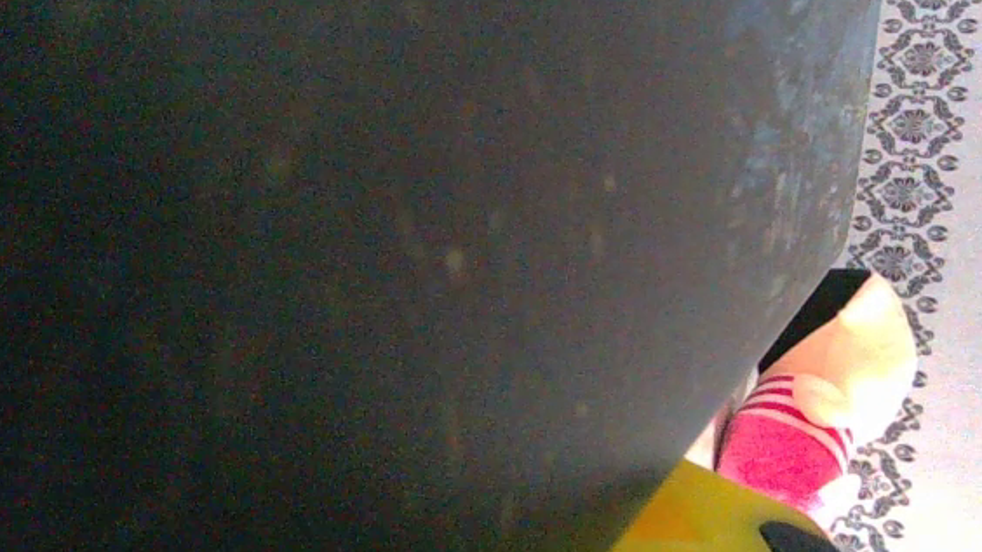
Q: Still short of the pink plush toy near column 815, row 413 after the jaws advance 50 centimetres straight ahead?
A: no
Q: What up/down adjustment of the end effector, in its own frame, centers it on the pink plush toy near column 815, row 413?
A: down by 21.3 centimetres
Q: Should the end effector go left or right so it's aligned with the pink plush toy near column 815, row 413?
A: right
